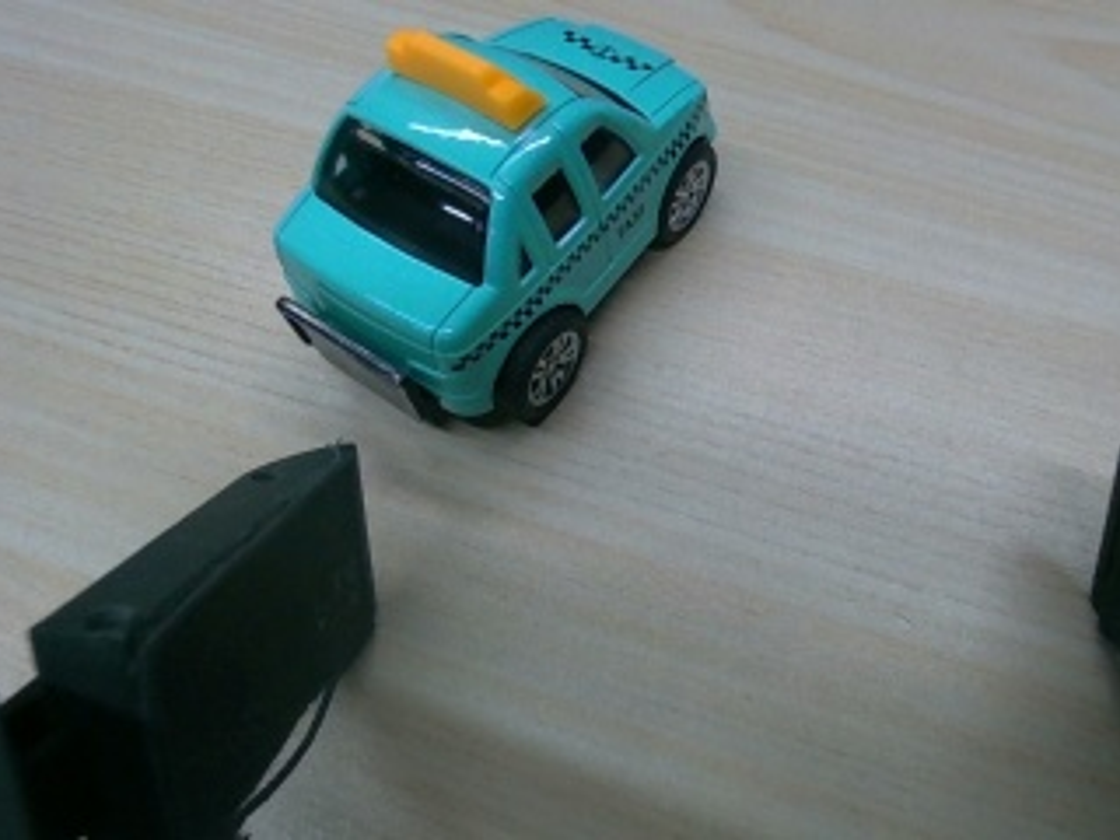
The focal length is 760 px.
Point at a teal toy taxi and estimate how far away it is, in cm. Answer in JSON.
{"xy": [519, 162], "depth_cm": 8.8}
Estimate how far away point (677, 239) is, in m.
0.124
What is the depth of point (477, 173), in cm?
8.8
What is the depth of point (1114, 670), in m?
0.094
